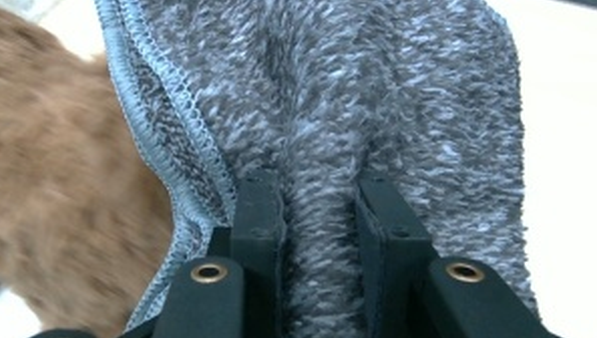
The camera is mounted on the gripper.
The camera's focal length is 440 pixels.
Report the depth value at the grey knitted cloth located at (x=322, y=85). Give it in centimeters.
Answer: 9.3 centimeters.
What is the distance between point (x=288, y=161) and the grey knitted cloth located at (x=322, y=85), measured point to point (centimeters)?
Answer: 1.8 centimeters.
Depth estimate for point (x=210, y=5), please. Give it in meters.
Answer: 0.109 meters.
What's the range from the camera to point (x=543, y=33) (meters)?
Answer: 0.397 meters.
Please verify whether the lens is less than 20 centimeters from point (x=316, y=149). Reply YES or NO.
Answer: YES.
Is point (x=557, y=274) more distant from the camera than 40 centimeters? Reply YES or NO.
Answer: NO.
